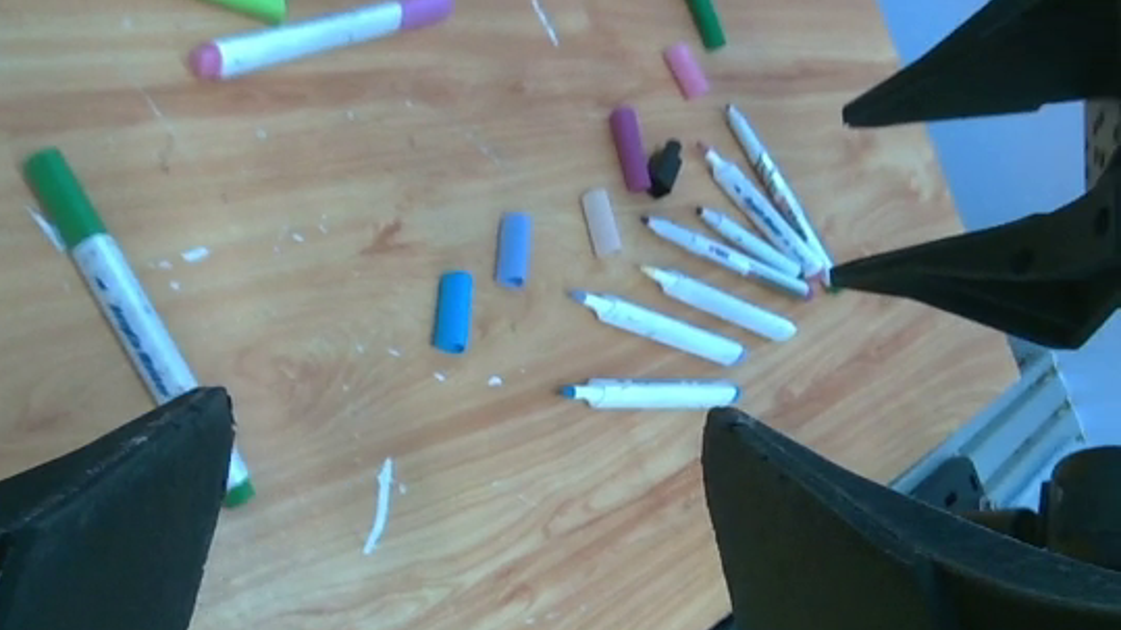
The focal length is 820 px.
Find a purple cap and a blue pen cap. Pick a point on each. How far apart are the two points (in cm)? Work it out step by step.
Purple cap: pixel (624, 123), depth ≈ 40.0 cm
Blue pen cap: pixel (458, 281), depth ≈ 31.9 cm
Gap across the image ≈ 11.5 cm
Depth gap = 40.0 − 31.9 = 8.1 cm
Total distance = √(gap across the image² + depth gap²) = √(11.5² + 8.1²) = 14.1 cm
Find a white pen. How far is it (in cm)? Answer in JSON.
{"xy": [637, 321], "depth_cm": 37.0}
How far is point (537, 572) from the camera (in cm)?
31.7
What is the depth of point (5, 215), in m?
0.24
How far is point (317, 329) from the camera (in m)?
0.29
